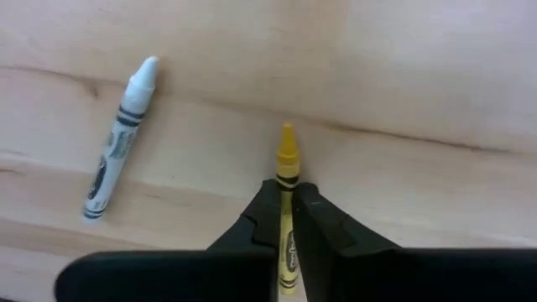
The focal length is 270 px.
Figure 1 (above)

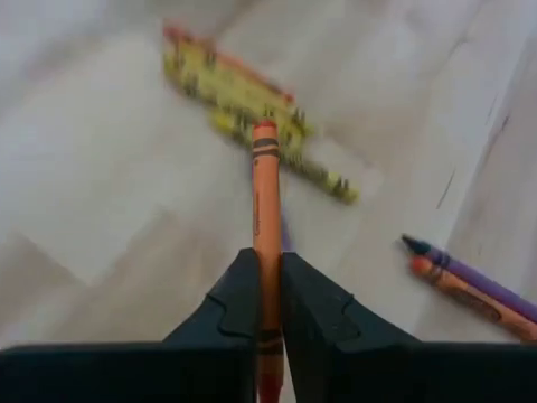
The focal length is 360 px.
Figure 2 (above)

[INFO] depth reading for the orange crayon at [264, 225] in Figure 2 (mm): 104
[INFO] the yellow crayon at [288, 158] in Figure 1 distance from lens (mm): 99
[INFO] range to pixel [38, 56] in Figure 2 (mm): 188
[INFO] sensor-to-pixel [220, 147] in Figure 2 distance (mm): 193
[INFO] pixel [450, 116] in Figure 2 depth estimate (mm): 248
